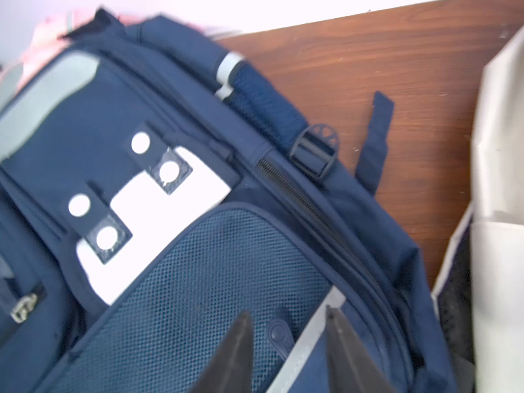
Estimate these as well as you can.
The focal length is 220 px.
(1) left/right + up/down from the gripper's centerline to the grey strip @ (71,72)
Solution: 185 millimeters to the left and 90 millimeters up.
